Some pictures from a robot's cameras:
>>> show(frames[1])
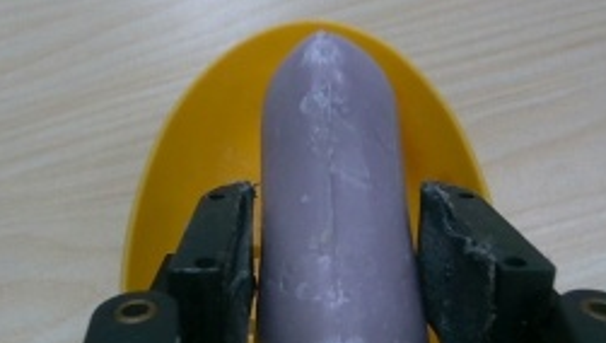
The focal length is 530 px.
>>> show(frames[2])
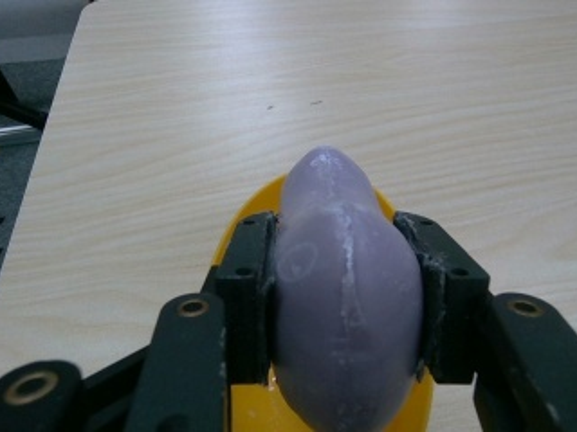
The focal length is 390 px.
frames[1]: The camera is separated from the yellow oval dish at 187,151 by 12.9 centimetres.
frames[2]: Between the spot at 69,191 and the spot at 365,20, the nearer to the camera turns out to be the spot at 69,191.
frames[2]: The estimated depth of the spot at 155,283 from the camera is 19.8 centimetres.
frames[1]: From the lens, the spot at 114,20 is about 23.1 centimetres away.
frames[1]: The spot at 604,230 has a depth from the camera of 16.7 centimetres.
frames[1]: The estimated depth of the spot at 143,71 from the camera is 21.3 centimetres.
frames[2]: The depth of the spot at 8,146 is 114.8 centimetres.
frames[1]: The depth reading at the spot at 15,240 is 17.3 centimetres.
